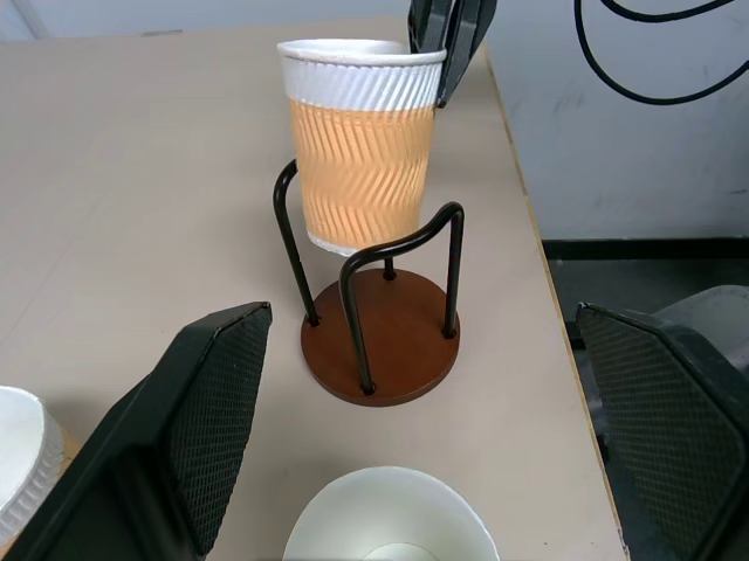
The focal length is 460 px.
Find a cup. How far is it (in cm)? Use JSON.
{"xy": [363, 96], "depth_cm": 18.5}
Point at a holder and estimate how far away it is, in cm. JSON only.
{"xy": [406, 314], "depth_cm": 30.8}
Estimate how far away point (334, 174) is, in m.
0.21
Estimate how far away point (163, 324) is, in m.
0.33
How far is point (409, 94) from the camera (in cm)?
18.9
